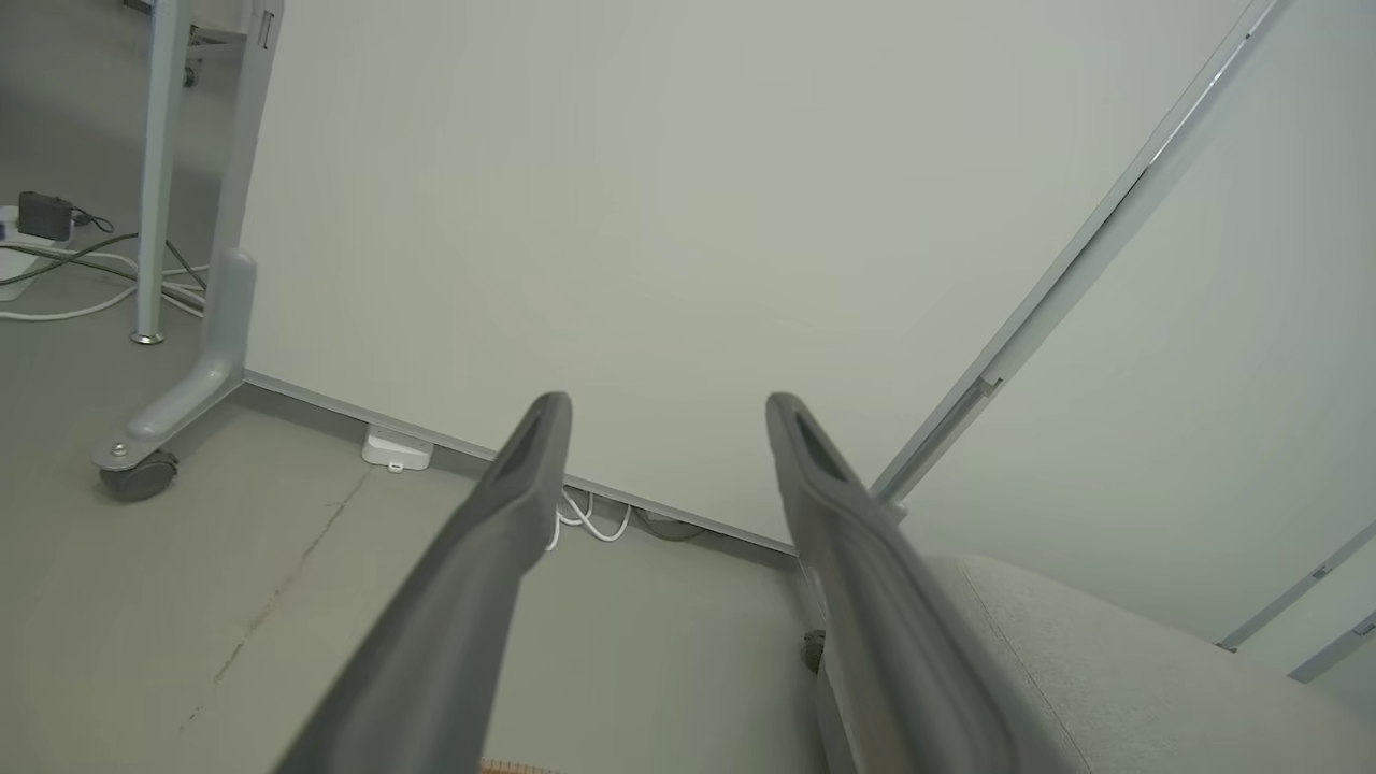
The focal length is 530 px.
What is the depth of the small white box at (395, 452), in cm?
74.4
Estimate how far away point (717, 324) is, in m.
0.730
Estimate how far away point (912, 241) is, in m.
0.698
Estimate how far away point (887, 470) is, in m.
0.884
